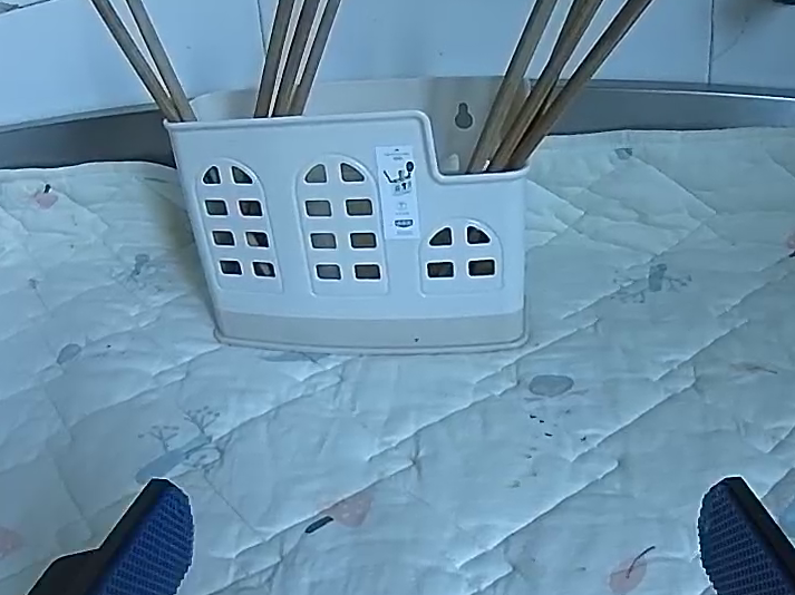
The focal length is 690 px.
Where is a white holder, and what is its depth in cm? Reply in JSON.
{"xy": [340, 233], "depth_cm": 36.0}
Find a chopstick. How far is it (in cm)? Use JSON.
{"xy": [166, 72], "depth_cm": 33.3}
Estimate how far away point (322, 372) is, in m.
0.383
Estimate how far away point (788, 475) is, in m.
0.284
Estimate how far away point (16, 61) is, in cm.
50.6
